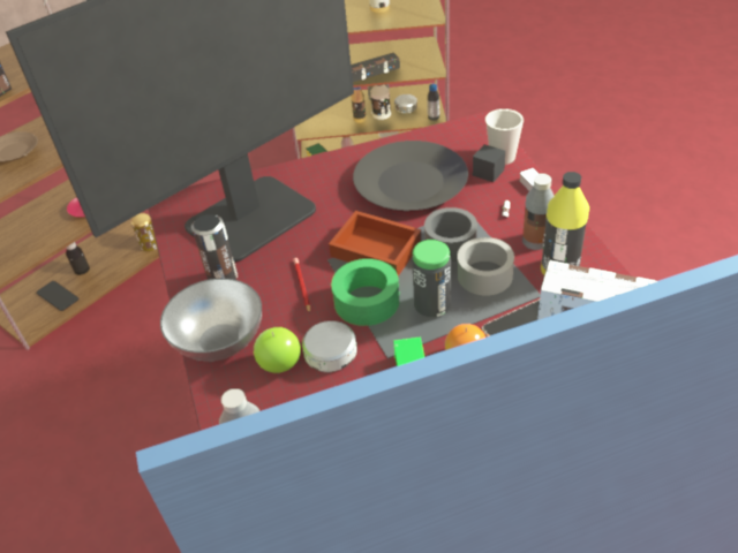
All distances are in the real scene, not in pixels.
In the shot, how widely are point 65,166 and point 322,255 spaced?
467 mm

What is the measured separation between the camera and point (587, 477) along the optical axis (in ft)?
2.936

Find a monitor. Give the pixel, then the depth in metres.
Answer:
[183, 101], 1.298 metres

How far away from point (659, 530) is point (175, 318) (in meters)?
0.824

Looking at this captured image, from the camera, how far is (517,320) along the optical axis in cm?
128.9

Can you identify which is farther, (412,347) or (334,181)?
(334,181)

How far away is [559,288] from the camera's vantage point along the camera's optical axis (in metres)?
1.064

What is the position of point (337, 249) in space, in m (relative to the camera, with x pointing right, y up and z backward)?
(-0.058, 0.050, -1.421)

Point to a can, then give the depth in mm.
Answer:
(329, 346), 1246 mm

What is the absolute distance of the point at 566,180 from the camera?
48.51 inches

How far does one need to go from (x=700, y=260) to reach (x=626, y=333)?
1.990m

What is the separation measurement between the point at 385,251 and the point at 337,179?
256 millimetres

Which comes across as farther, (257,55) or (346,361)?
(257,55)

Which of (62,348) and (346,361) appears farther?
(62,348)

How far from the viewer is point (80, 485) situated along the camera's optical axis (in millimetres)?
2094

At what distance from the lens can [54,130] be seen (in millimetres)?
1165

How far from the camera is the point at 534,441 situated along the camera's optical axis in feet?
2.612

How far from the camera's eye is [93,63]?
1157 millimetres

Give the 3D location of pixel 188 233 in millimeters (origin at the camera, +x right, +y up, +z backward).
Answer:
(-349, 84, -1523)
